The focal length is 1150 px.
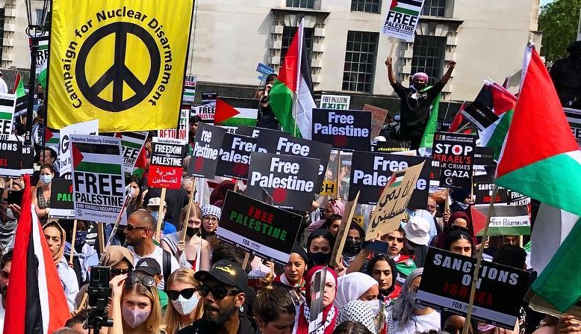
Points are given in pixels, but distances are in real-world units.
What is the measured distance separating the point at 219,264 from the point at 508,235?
15.5 ft

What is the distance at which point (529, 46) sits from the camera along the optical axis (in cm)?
646

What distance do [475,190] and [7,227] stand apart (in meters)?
5.10

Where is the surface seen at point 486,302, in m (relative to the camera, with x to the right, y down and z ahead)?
(1.16, 0.80, 6.77)

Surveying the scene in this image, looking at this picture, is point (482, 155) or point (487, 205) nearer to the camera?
point (487, 205)

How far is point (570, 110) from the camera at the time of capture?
10219 mm

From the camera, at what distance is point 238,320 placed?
613 centimetres

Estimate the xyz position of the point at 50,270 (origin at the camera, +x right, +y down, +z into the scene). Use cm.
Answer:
(-146, 63, 696)

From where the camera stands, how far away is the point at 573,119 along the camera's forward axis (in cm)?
1020

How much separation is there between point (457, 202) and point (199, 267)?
5112mm

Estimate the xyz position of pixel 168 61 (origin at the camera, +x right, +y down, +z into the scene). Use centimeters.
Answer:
(-95, -82, 888)

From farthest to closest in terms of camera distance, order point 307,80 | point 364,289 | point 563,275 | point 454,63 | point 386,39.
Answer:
point 386,39
point 454,63
point 307,80
point 364,289
point 563,275

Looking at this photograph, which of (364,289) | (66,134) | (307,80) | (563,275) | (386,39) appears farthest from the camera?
(386,39)

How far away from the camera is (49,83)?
28.8 feet

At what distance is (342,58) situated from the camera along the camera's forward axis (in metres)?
35.2

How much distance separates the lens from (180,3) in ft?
29.2

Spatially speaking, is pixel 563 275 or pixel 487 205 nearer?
pixel 563 275

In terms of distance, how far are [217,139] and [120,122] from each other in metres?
3.35

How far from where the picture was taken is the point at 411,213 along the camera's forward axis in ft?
38.2

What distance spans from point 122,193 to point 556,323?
12.3 feet

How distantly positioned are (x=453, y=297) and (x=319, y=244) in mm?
2574

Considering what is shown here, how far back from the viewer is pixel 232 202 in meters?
8.31

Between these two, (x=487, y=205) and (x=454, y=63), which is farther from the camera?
(x=454, y=63)
